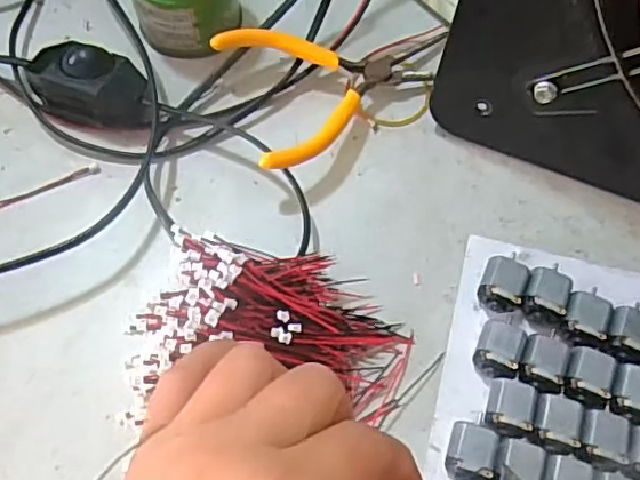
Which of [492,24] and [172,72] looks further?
[172,72]

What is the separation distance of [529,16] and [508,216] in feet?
0.33

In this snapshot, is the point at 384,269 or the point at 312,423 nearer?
the point at 312,423

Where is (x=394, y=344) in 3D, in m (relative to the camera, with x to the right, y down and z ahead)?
(0.034, 0.048, 0.298)

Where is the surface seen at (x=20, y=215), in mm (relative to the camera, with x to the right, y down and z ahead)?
(-150, -12, 324)

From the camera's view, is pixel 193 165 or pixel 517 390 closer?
pixel 517 390

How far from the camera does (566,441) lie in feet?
0.88

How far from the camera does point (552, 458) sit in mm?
268

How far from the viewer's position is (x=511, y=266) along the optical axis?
29.9 cm

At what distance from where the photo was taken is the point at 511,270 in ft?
0.98

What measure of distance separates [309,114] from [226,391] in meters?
0.19

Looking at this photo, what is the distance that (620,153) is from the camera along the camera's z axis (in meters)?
0.30

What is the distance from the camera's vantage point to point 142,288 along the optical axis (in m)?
0.31

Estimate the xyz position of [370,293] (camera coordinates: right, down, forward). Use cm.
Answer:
(2.4, 2.5, 30.8)

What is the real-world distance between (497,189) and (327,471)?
0.20 metres

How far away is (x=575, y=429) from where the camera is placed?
27.0 centimetres

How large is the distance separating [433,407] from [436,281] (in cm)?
6.0

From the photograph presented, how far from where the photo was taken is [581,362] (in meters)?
0.28

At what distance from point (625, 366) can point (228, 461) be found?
7.53 inches

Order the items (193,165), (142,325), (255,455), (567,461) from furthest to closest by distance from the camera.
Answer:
(193,165) → (142,325) → (567,461) → (255,455)

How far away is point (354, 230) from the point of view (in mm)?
322

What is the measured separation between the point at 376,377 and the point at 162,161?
0.507ft

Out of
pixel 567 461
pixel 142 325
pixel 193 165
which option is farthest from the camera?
pixel 193 165
